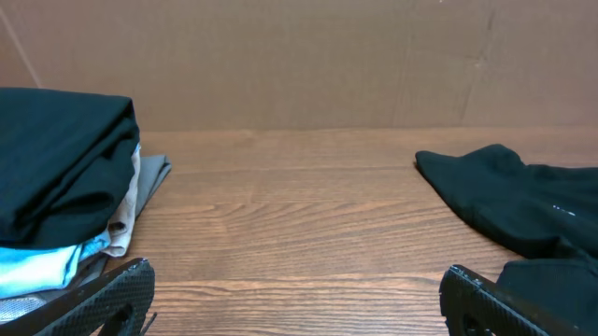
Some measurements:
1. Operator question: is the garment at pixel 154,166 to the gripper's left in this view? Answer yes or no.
yes
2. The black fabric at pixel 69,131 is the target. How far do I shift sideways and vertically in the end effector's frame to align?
0.241 m to the left; 0.030 m down
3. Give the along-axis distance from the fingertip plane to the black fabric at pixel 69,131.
0.228 m
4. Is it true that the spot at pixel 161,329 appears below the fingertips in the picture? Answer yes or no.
yes
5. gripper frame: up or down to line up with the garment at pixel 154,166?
down
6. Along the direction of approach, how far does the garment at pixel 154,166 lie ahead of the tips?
0.317 m
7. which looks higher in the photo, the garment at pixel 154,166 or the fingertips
the garment at pixel 154,166
